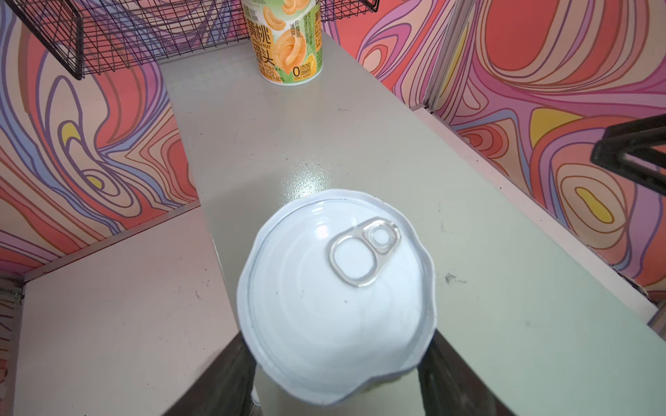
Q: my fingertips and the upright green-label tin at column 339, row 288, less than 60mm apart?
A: yes
